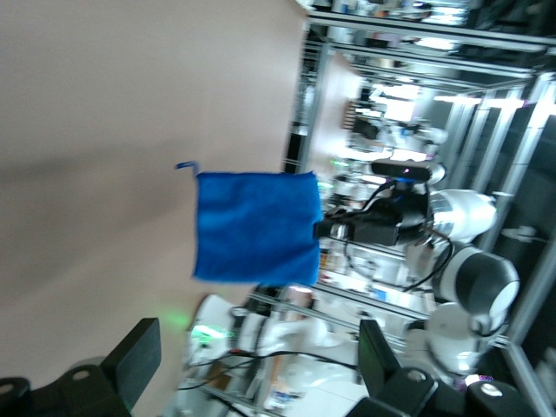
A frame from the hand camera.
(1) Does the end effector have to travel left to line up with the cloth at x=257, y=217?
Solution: Yes
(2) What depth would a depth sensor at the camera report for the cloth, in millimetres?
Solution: ~447mm
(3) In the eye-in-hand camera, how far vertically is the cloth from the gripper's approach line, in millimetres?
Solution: 30mm up
